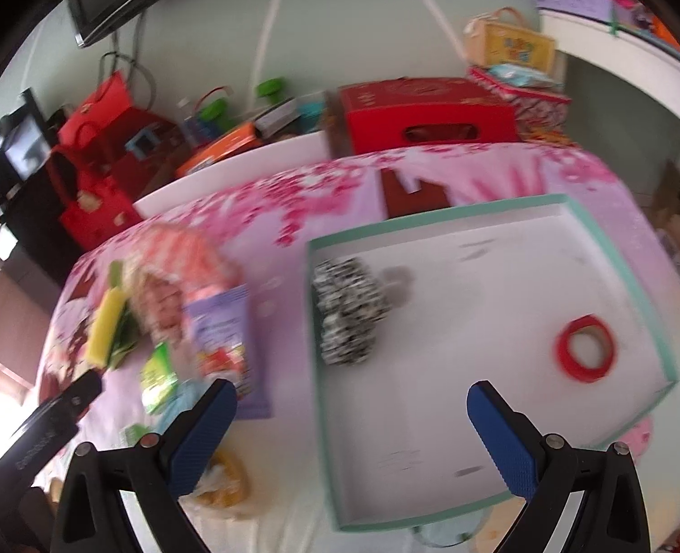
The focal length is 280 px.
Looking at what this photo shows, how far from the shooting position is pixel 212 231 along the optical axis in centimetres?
35.5

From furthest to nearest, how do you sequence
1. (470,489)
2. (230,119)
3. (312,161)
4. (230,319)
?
(230,119)
(312,161)
(230,319)
(470,489)

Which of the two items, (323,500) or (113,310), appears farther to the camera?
(113,310)

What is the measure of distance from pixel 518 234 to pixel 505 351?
0.132m

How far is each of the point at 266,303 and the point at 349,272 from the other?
101 mm

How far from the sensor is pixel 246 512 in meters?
0.143

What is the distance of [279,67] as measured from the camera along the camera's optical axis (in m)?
0.541

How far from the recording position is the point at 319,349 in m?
0.200

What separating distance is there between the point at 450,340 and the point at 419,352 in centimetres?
2.6

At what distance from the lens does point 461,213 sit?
24.4 cm

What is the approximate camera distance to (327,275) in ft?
0.675

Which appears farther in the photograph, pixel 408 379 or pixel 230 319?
pixel 230 319

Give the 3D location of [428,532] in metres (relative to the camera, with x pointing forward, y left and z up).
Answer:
(0.115, -0.056, -0.164)

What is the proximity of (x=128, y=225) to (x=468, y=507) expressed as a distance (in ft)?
2.405

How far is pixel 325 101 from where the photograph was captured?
605 mm

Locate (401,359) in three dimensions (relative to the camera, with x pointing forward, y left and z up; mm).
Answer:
(196, -45, -62)

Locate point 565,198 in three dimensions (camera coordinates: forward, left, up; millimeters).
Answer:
(228, -251, 95)

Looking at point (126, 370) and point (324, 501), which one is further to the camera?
point (126, 370)

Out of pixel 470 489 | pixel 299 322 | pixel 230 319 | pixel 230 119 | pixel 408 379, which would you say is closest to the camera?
pixel 470 489

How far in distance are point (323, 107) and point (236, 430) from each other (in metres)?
0.641

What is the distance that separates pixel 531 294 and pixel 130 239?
623 millimetres

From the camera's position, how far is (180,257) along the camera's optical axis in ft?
0.583

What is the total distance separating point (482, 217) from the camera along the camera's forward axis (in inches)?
9.76
